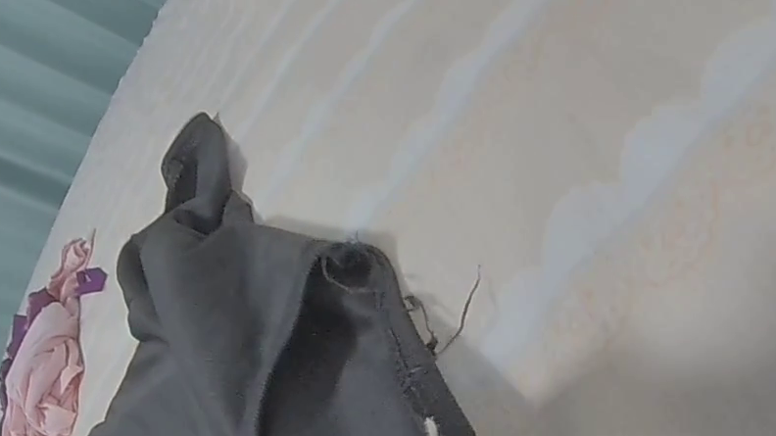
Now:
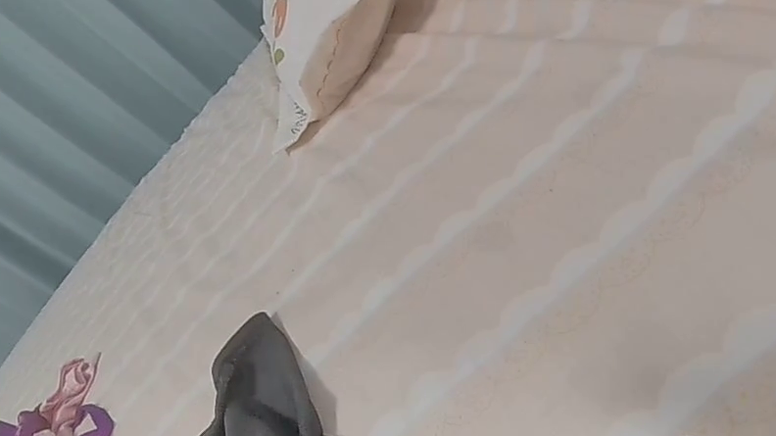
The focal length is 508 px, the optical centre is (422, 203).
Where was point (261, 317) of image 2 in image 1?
[200, 117]
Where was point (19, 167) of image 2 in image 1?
[5, 99]
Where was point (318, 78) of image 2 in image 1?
out of view
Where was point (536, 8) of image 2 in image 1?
out of view
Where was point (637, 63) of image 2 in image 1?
out of view
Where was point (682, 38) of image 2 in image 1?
out of view
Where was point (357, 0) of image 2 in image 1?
out of view
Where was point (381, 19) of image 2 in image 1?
out of view
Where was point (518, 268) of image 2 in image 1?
out of view
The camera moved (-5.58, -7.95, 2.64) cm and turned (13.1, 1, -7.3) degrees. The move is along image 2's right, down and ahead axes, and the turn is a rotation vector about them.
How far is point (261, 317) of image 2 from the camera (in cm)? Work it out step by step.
Same point in image 1: (200, 117)
Lens distortion: too large to triangulate
Depth ≈ 33.2 cm
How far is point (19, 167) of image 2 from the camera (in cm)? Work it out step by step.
Same point in image 1: (5, 99)
Lens distortion: too large to triangulate
Depth ≈ 131.6 cm
